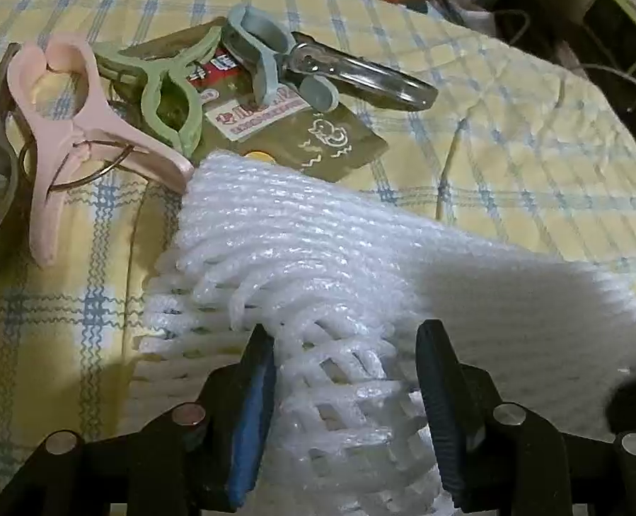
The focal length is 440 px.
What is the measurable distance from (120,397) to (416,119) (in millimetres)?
189

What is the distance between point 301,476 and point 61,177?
0.12 metres

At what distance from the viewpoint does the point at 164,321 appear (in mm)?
116

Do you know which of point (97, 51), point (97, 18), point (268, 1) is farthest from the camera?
point (268, 1)

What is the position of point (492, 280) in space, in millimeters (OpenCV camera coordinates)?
(61, 9, 145)

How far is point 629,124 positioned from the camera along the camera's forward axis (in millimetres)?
412

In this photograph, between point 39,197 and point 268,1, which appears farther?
point 268,1

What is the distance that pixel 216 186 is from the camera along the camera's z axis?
125 mm

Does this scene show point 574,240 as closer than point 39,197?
No

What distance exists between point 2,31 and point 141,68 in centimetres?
11.4

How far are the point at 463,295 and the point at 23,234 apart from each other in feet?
0.50

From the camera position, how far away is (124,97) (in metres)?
0.17

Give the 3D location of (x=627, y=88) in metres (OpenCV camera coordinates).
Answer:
(0.390, -0.209, 0.421)

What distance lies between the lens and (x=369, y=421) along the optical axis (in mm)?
105

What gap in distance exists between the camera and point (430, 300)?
132mm

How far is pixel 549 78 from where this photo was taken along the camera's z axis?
296 mm

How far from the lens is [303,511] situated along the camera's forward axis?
0.10 m

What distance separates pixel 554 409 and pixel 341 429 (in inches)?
2.79

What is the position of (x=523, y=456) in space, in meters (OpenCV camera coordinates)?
(0.034, 0.034, 0.063)

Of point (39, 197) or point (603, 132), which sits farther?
point (603, 132)

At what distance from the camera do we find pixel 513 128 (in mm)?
241

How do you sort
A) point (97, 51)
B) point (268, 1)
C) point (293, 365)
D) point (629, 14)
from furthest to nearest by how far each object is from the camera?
point (629, 14)
point (268, 1)
point (97, 51)
point (293, 365)

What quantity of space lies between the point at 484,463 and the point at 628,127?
0.53m
